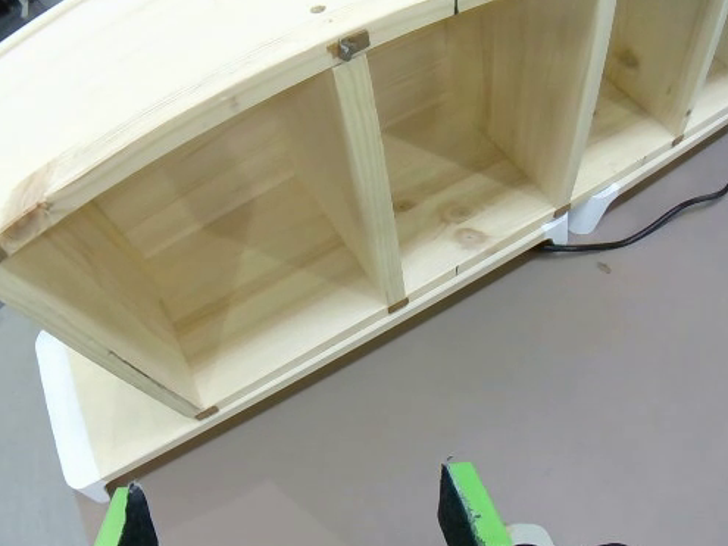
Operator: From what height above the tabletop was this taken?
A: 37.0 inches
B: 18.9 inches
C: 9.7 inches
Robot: B
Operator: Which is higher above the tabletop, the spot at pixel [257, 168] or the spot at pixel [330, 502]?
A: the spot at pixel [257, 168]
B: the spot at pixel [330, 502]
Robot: A
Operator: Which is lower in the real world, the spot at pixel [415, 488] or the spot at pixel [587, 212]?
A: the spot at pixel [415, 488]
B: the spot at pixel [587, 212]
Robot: A
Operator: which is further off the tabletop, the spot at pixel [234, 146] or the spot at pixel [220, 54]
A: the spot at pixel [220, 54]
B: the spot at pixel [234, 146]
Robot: A
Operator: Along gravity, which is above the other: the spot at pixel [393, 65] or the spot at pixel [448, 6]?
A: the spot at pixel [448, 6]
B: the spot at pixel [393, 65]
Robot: A
